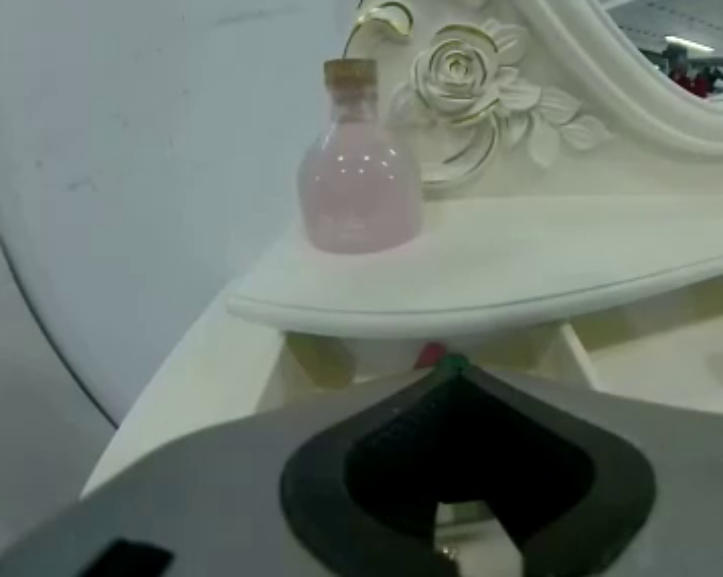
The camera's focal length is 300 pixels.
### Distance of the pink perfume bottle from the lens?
15.9 centimetres

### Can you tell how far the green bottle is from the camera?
I'd need a view that shows the green bottle, and this one doesn't.

